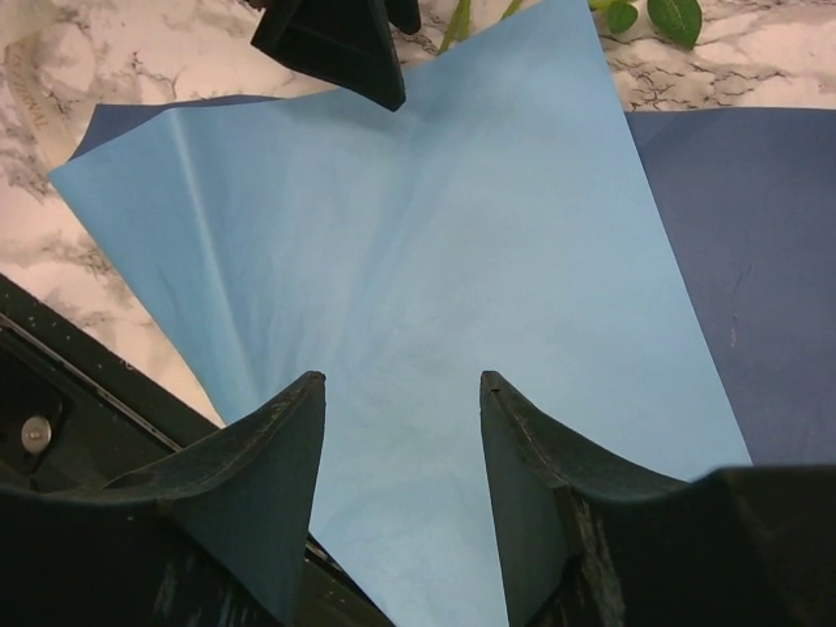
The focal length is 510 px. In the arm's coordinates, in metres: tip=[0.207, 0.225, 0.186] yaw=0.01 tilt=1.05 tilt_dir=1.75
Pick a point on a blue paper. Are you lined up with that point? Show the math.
Blue paper: at (472, 231)
Where the gripper would land if lowered straight down: (491, 391)
Offset right in the picture ≈ -0.009 m
Offset up in the picture ≈ 0.100 m
Picture right, in the arm's axes = (cos(yaw), sin(yaw)) = (cos(0.01), sin(0.01)) = (1.000, 0.010)
Picture up, in the arm's axes = (-sin(yaw), cos(yaw)) = (-0.010, 1.000)
Move = offset right × picture right + offset up × picture up = -0.009 × (1.000, 0.010) + 0.100 × (-0.010, 1.000) = (-0.010, 0.100) m
Goal = tip + move = (0.207, 0.225) + (-0.010, 0.100) = (0.197, 0.325) m
Length of the move = √((-0.010)² + 0.100²) = 0.100 m
Lined up (within 0.02 m)? 0.100 ≥ 0.02, so no
